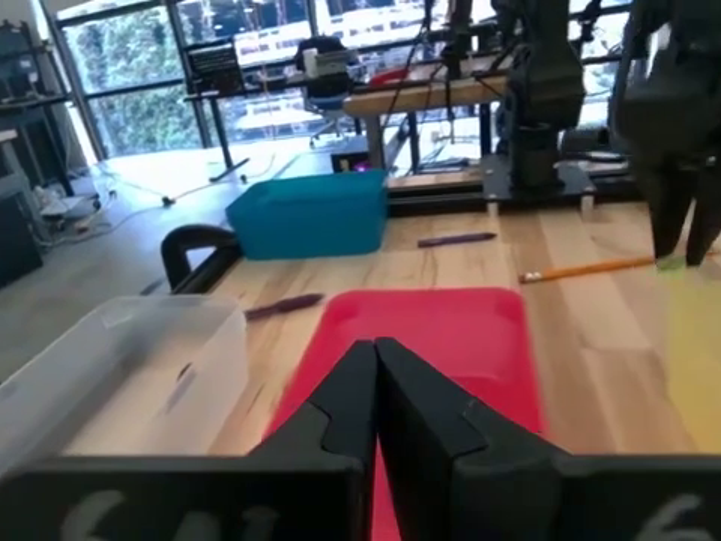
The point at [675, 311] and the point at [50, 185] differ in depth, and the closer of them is the point at [675, 311].
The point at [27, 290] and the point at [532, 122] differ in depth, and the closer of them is the point at [532, 122].
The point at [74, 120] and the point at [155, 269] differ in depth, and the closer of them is the point at [155, 269].
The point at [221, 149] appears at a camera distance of 4.6 m.
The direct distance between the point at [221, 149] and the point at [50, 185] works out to 1.5 m.
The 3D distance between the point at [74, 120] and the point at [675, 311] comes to 5.2 m.
